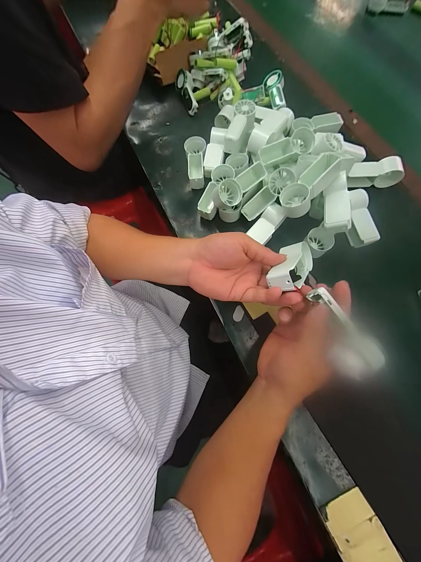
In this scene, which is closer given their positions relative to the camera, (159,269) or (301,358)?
(301,358)

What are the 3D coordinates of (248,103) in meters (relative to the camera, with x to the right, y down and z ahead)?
(0.067, -0.315, 0.374)

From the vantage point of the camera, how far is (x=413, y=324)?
1.074 feet

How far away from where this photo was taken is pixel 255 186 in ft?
1.127

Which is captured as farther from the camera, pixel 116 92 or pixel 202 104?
pixel 202 104

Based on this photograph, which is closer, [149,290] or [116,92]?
[116,92]

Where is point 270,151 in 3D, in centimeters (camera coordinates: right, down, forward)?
(10.3, -22.3, 36.4)

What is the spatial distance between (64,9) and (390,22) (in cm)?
88.4

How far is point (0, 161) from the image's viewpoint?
527 millimetres

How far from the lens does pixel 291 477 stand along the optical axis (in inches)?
32.22

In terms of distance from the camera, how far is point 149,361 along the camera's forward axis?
30.7cm

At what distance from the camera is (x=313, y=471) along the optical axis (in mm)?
268

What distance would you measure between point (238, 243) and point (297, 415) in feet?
0.802

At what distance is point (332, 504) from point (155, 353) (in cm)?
28.9

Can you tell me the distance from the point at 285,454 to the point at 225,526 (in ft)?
2.837

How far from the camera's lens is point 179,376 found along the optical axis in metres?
0.344

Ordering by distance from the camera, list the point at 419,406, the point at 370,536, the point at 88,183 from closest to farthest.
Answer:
1. the point at 370,536
2. the point at 419,406
3. the point at 88,183

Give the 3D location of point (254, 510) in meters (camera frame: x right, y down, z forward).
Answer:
(0.048, 0.251, 0.231)

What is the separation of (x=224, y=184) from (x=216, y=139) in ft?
0.369

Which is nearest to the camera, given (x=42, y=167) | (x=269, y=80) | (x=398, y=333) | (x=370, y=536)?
(x=370, y=536)

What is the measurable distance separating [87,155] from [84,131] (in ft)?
0.133

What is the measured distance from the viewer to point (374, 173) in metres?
0.358

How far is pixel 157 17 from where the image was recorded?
0.335 m
